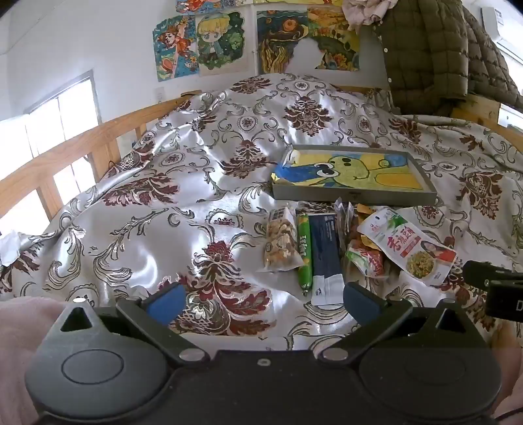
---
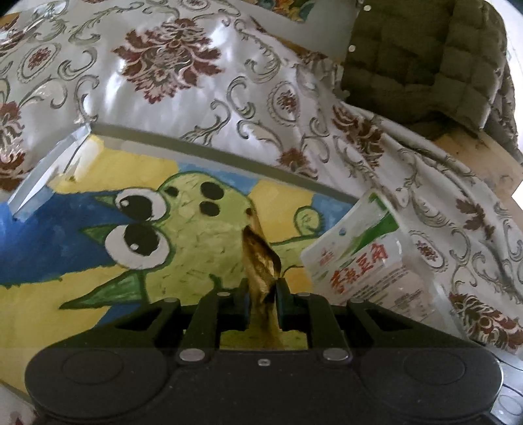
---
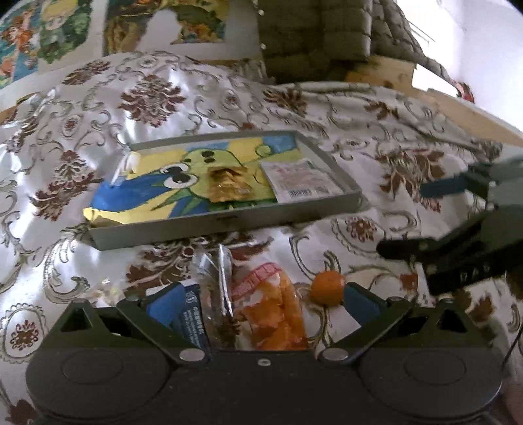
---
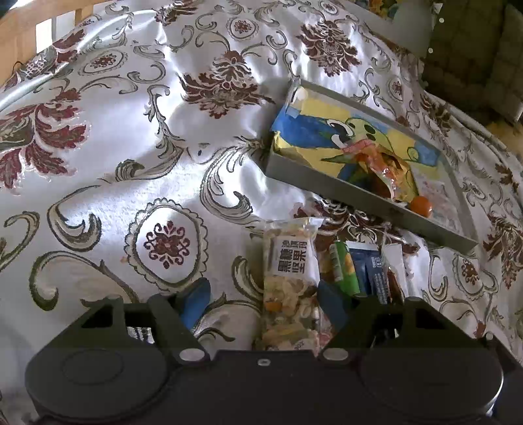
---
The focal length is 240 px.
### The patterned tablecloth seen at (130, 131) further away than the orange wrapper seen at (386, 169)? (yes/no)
no

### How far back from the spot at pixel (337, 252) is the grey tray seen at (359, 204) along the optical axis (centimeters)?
7.9 centimeters

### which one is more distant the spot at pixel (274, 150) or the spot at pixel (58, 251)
the spot at pixel (274, 150)

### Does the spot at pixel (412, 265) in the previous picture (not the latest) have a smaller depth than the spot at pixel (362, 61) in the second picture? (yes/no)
yes

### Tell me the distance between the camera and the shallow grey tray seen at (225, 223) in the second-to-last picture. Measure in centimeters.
28.0 centimeters

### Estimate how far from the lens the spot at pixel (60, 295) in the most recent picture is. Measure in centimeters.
8.7 centimeters

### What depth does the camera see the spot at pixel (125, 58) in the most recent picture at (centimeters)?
24.5 centimeters

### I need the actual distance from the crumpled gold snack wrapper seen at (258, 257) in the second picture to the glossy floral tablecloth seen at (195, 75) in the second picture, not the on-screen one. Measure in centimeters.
27.7 centimeters

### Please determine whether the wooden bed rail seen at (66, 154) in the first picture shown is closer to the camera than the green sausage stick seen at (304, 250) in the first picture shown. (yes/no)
no

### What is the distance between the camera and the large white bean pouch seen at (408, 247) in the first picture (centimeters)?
32.0 centimeters

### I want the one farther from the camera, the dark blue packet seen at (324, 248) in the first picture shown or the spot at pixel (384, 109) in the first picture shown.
the spot at pixel (384, 109) in the first picture shown

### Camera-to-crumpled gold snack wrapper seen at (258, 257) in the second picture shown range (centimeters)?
15.2 centimeters

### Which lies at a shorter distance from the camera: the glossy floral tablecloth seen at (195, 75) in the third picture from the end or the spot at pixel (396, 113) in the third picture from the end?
the glossy floral tablecloth seen at (195, 75) in the third picture from the end

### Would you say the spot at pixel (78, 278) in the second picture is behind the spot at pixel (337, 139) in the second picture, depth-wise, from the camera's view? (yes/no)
no

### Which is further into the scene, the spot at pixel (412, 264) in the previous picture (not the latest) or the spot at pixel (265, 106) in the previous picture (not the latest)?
the spot at pixel (265, 106) in the previous picture (not the latest)

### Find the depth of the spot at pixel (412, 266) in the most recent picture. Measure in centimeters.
24.2 centimeters

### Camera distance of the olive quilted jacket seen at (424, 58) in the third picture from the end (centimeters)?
37.6 centimeters

